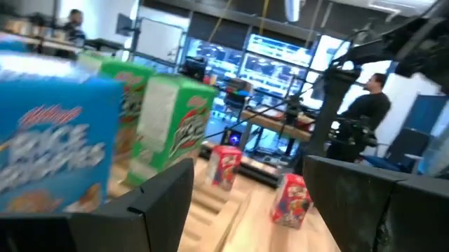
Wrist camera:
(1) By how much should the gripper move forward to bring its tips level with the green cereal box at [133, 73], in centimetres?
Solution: 16.4 cm
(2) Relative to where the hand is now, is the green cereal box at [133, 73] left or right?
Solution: left
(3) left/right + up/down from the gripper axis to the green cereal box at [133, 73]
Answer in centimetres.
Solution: left by 11.6 cm / up by 2.6 cm
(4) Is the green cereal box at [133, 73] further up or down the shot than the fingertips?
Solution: up
